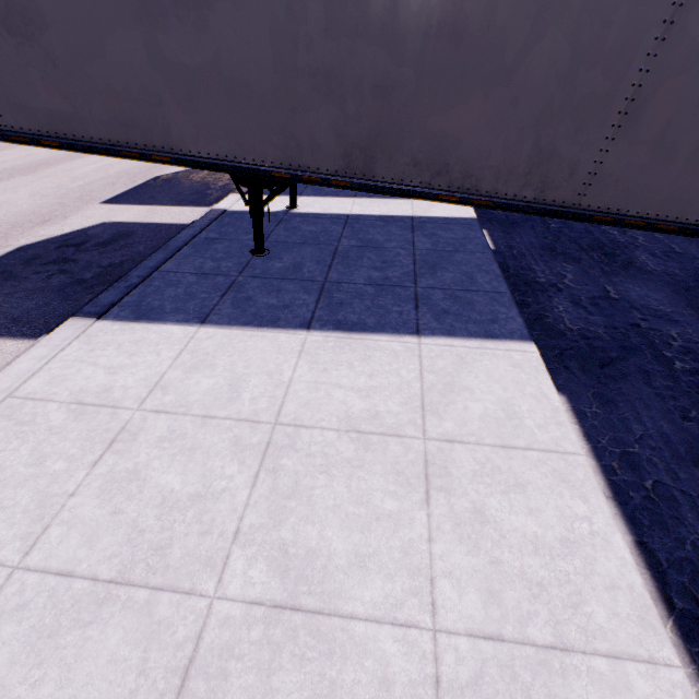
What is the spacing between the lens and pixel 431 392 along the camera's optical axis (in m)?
3.25

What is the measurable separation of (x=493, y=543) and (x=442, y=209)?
6580 millimetres

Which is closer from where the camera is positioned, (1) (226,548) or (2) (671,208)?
(1) (226,548)

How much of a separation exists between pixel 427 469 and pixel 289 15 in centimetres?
460

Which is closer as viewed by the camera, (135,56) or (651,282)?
(135,56)

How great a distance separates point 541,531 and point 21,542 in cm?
336

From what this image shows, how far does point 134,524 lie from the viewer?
7.61 feet

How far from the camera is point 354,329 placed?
4008 mm

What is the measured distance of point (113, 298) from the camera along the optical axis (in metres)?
4.46

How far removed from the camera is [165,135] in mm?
4453

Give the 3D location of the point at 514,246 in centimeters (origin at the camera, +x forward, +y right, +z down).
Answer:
(719, 340, -212)

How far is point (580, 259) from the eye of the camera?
272 inches

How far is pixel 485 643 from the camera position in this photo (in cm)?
185

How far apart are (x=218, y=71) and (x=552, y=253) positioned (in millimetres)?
6454

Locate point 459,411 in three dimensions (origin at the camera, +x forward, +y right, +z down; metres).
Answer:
(3.08, 0.97, 0.54)

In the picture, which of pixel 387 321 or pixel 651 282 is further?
pixel 651 282

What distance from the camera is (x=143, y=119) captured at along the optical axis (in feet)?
14.3

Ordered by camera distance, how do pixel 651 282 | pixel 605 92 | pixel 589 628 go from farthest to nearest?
1. pixel 651 282
2. pixel 605 92
3. pixel 589 628

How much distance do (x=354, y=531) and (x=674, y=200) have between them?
529 centimetres

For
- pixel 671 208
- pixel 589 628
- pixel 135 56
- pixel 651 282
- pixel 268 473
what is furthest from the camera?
pixel 651 282

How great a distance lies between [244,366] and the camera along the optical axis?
3520 millimetres

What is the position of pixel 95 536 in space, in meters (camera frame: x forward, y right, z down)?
(2.26, -1.64, 1.21)

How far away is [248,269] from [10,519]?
12.2 feet
